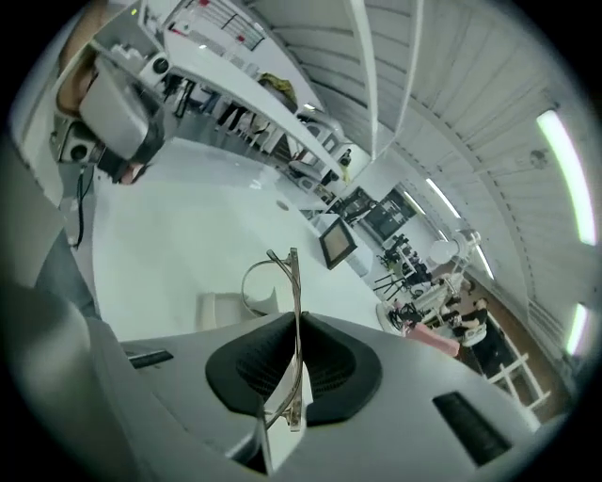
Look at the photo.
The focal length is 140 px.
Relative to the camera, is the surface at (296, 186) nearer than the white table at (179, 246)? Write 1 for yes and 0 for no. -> 0
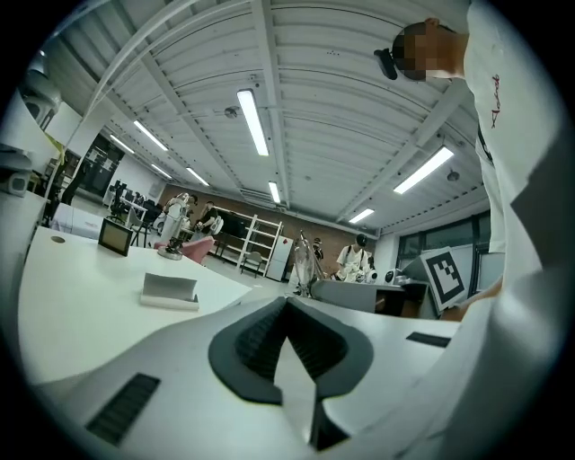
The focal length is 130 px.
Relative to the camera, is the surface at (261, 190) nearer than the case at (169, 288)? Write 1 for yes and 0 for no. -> 0
